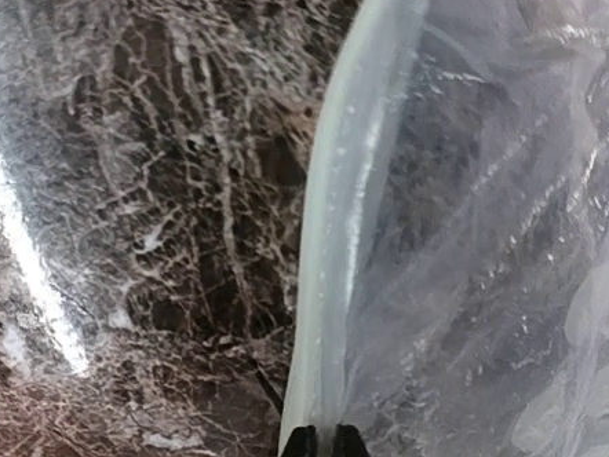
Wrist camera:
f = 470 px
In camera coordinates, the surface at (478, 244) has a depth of 0.116 m.
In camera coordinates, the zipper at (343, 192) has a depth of 0.107 m.
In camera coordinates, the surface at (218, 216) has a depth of 0.104 m.
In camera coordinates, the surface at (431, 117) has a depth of 0.106 m.
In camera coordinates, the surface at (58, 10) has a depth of 0.086 m.
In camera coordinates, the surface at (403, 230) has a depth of 0.111 m.
